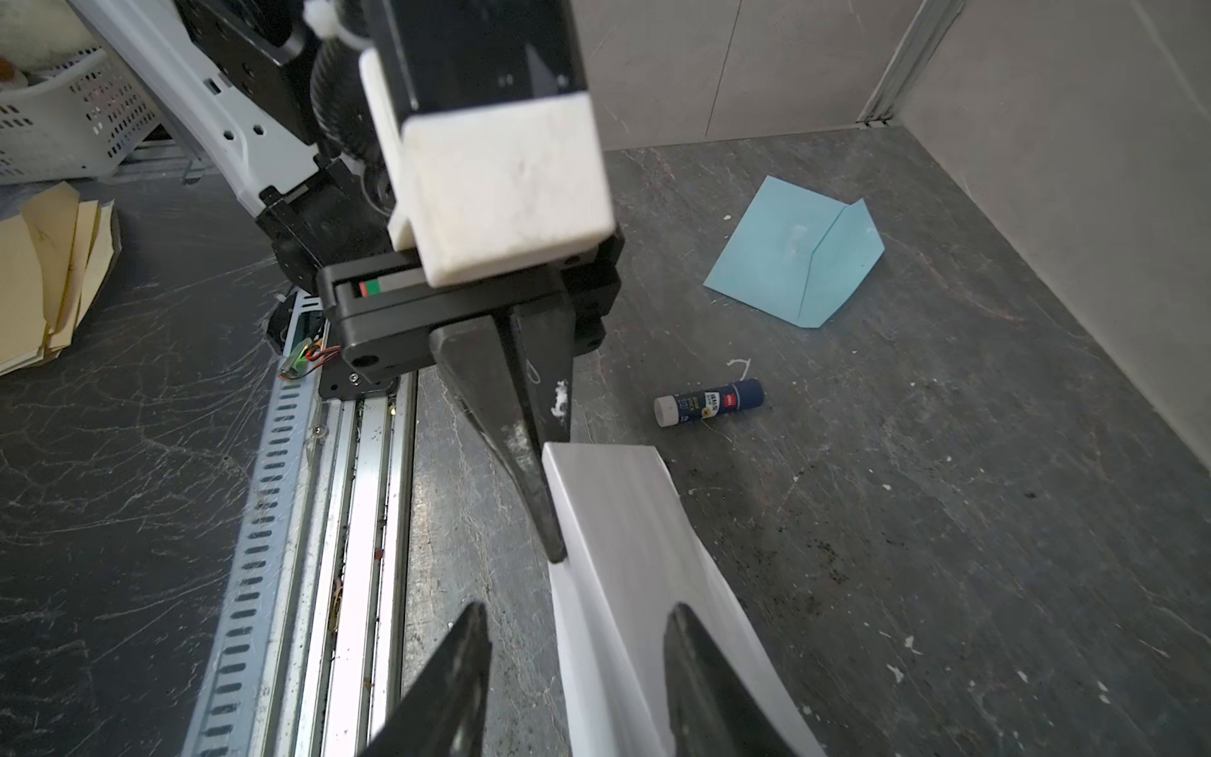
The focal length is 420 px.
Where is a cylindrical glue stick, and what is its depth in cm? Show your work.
Position in the image: (696, 405)
Opposite edges: (654, 413), (763, 391)
Apparent size = √((763 − 654)² + (413 − 391)²) = 111 px
True size ≈ 10.2 cm
Depth = focal length × true size / apparent size = 420 × 10.2 / 111 = 38.6 cm
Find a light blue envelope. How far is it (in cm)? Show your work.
Position in the image: (805, 245)
Opposite edges: (741, 218), (857, 285)
Apparent size = √((857 − 741)² + (285 − 218)²) = 134 px
True size ≈ 15.3 cm
Depth = focal length × true size / apparent size = 420 × 15.3 / 134 = 48.0 cm
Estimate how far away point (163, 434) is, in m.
0.386
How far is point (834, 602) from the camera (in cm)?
32.5
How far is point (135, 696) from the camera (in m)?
0.294
